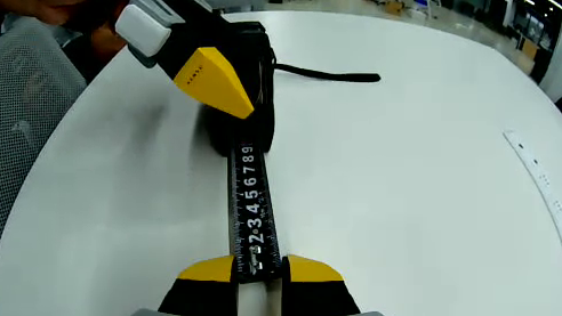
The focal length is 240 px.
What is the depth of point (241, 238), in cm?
11.8
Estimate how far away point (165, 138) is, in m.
0.206
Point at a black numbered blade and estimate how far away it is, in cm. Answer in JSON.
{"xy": [254, 243], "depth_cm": 11.6}
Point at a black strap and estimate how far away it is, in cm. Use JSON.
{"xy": [355, 78], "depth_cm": 27.1}
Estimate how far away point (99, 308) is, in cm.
9.6
